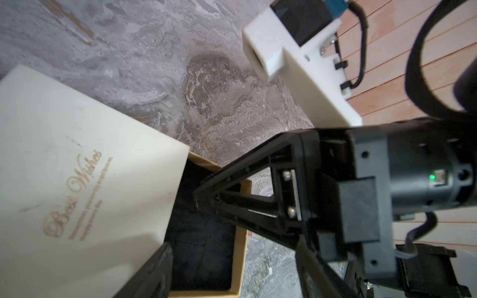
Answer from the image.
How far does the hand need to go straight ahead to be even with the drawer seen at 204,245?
2.4cm
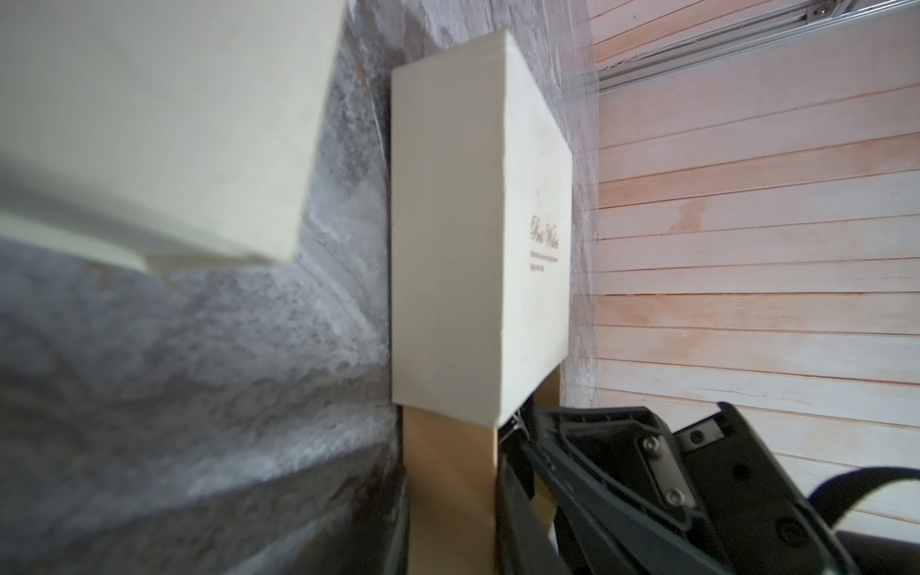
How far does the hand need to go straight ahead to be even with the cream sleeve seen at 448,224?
2.2cm
